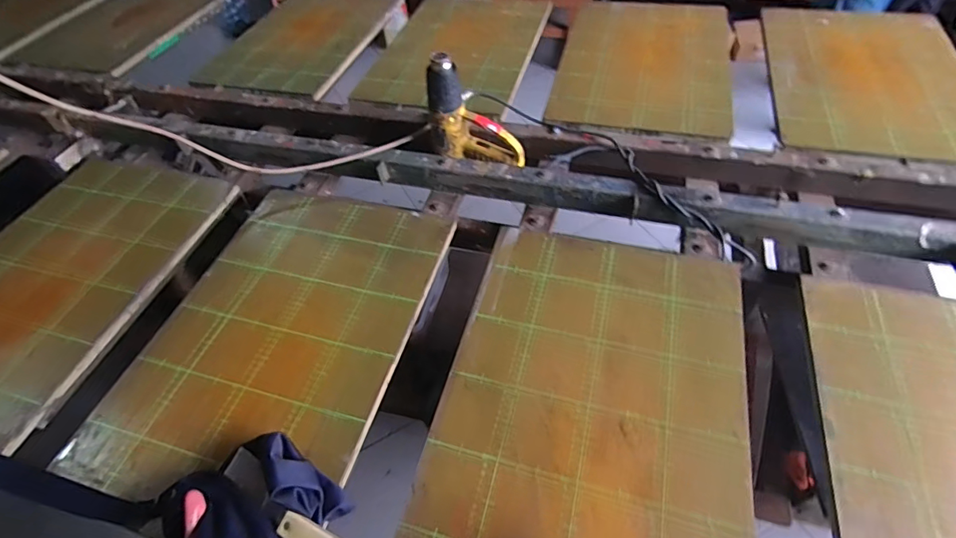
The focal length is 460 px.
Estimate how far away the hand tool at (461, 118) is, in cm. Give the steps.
Edge pixels: (431, 54), (523, 167)
True size parallel to the image plane: about 26.6 cm
Size in pixels = sqrt((523 - 431)^2 + (167 - 54)^2) = 146 px
Depth = focal length * true size / size in pixels = 460 * 26.6 / 146 = 83.8 cm
